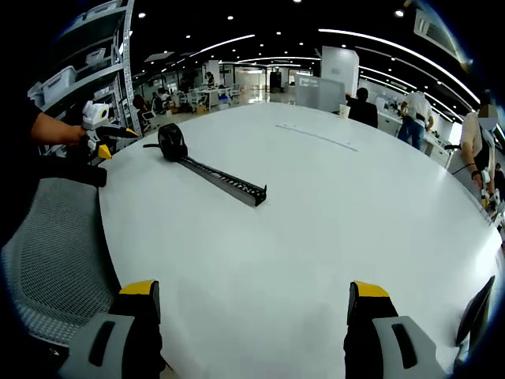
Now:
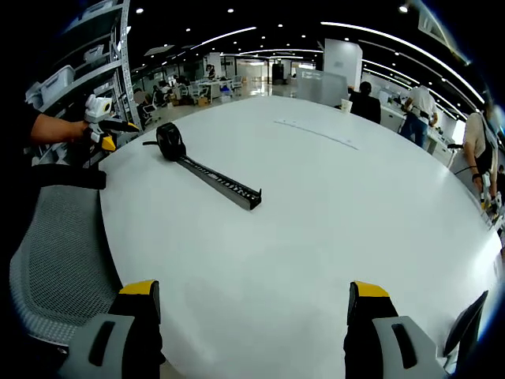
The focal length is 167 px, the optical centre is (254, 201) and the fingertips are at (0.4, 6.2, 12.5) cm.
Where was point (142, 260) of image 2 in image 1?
[140, 259]
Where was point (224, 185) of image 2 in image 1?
[228, 183]
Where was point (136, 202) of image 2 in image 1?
[136, 201]
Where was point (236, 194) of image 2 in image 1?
[240, 191]
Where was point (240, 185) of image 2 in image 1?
[244, 182]
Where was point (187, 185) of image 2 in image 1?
[189, 184]
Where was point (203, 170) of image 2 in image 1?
[206, 170]
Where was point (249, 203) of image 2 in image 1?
[254, 199]
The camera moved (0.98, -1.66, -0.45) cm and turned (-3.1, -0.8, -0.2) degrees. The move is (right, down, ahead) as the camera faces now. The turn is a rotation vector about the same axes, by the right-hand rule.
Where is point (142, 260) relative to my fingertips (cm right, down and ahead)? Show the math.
In image 1: (140, 259)
Lens distortion: too large to triangulate
Depth ≈ 17.9 cm
Right of the camera ≈ -15.2 cm
Down from the camera ≈ 8.0 cm
Offset = (right, down, depth) - fingertips = (-15.2, 8.0, 17.9) - (0.4, 6.2, 12.5) = (-15.6, 1.8, 5.4) cm
Between the fingers? no
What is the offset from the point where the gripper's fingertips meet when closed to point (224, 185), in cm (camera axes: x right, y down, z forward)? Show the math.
In image 1: (228, 183)
Lens distortion: too large to triangulate
Depth ≈ 26.2 cm
Right of the camera = (x - centre x) * depth / focal length = (224 - 254) * 26.2 / 167 = -4.7 cm
Down from the camera = (y - centre y) * depth / focal length = (185 - 201) * 26.2 / 167 = -2.5 cm
Offset = (right, down, depth) - fingertips = (-4.7, -2.5, 26.2) - (0.4, 6.2, 12.5) = (-5.1, -8.7, 13.7) cm
Between the fingers? no
